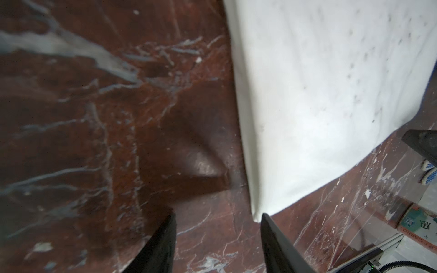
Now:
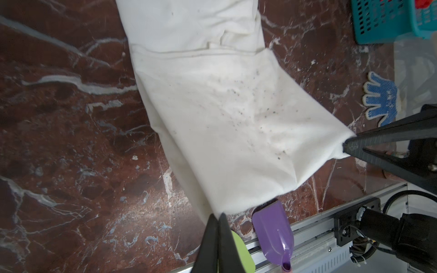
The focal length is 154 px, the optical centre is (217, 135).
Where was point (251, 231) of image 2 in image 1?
out of view
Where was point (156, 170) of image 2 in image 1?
[104, 263]
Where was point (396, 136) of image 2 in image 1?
moved
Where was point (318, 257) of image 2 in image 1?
out of view
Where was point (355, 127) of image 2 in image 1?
[407, 177]
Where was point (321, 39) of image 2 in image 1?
out of view
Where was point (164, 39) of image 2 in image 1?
out of view
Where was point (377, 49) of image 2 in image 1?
out of view
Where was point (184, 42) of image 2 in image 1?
out of view
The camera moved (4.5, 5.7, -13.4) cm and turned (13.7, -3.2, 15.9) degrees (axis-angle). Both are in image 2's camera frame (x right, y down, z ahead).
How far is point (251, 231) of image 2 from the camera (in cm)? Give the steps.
In image 1: out of view, so can't triangulate
Depth by eye ~ 26.3 cm
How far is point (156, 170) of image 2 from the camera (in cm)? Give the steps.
In image 1: (104, 263)
Lens distortion: small, but non-square pixels can throw off triangulation
Depth by eye ~ 20.2 cm
